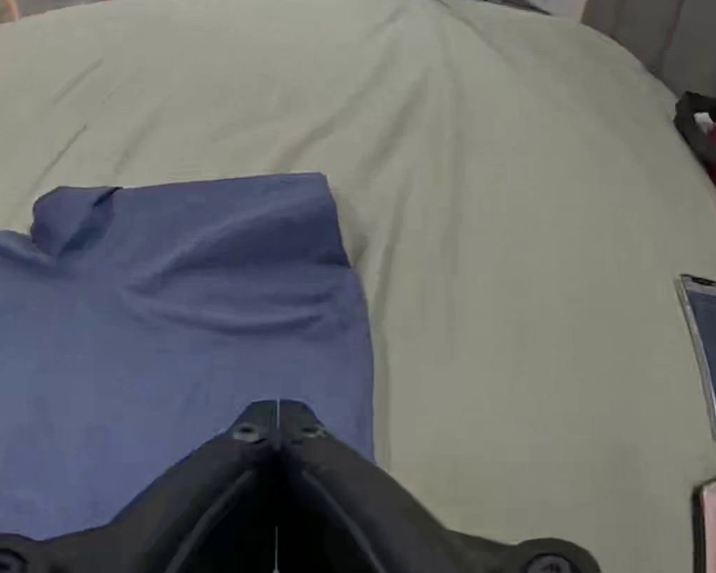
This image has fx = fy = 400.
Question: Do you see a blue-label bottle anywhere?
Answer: no

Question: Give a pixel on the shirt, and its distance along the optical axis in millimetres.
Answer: (42,355), 169 mm

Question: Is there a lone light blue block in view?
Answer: no

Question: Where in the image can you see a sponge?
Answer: no sponge in view

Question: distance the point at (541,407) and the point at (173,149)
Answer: 334 mm

